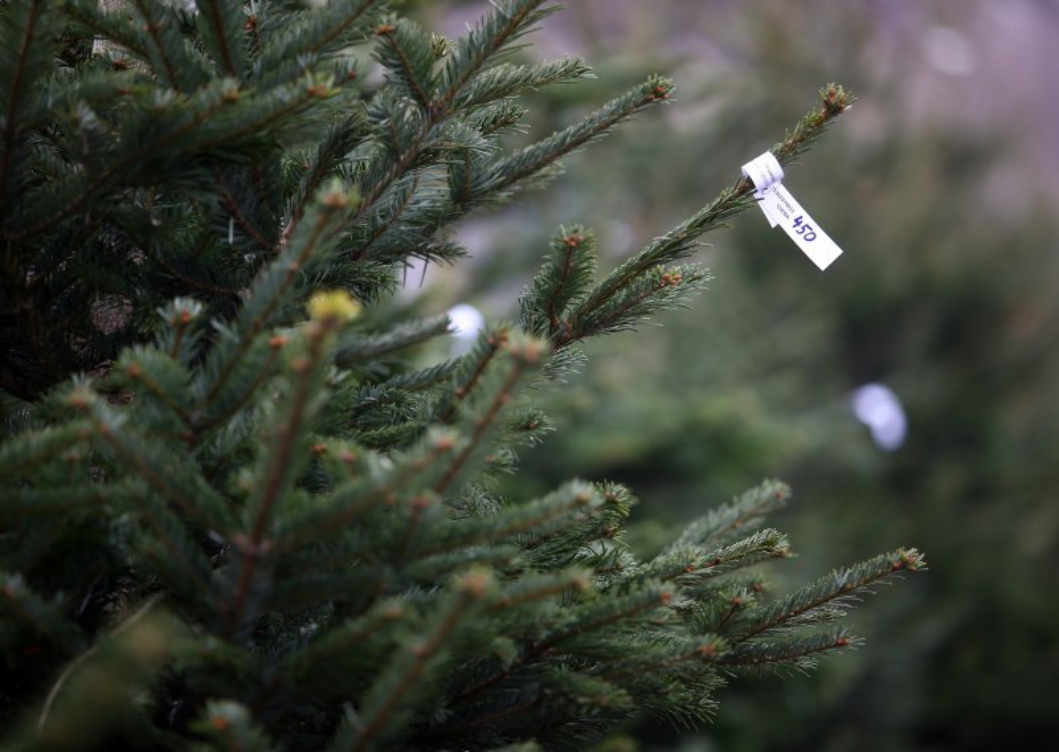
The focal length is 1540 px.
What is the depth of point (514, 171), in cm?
90.8
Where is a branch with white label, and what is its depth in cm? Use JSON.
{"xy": [689, 235], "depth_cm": 86.6}
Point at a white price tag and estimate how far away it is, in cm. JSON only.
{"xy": [789, 211], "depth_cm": 90.9}
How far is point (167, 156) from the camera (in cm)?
80.5
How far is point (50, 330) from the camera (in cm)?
86.7
